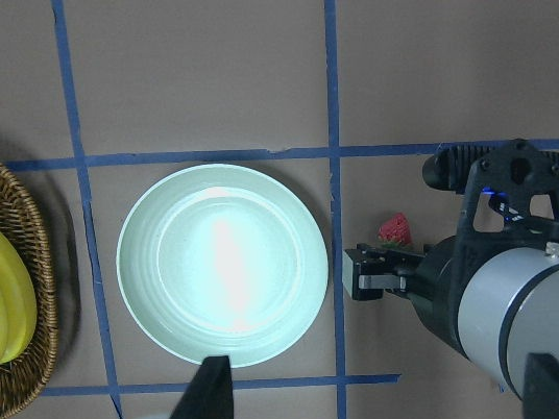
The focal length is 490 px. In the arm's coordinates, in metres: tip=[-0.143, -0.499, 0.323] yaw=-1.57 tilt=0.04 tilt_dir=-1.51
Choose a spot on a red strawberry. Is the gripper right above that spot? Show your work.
Red strawberry: pixel (394, 231)
Spot straight below the gripper: (347, 221)
Error right in the image ~ 0.044 m
Error up in the image ~ -0.008 m
Image right, in the arm's axes = (cos(yaw), sin(yaw)) = (cos(-1.57), sin(-1.57)) = (0.001, -1.000)
Image up, in the arm's axes = (-sin(yaw), cos(yaw)) = (1.000, 0.001)
Move = error right * image right + error up * image up = 0.044 * (0.001, -1.000) + (-0.008) * (1.000, 0.001) = (-0.008, -0.044) m
New position = tip + move = (-0.143, -0.499) + (-0.008, -0.044) = (-0.151, -0.543) m
Length of the move = sqrt((-0.008)**2 + (-0.044)**2) = 0.045 m
Lined up (within 0.02 m)? 0.045 >= 0.02, so no
